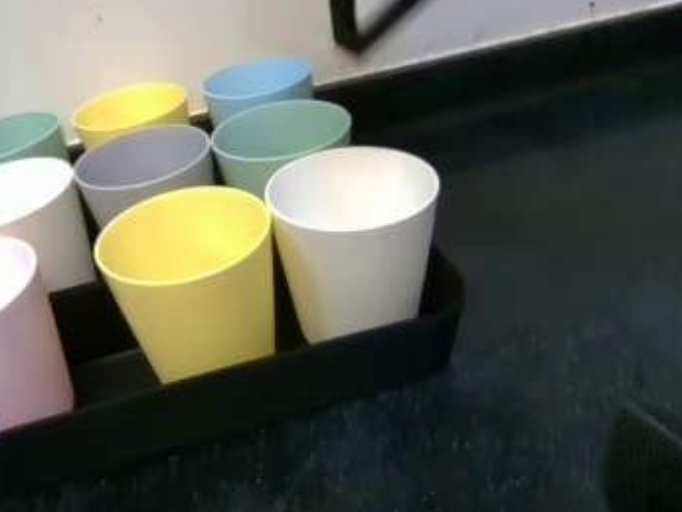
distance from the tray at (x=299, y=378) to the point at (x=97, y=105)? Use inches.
approx. 10.6 in
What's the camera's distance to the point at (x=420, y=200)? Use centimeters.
approx. 29.1 cm
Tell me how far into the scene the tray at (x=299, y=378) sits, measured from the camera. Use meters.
approx. 0.283 m
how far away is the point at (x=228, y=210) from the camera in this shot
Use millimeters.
approx. 295 mm
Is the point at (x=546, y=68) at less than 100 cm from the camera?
yes
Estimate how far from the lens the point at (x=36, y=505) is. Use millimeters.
approx. 268 mm
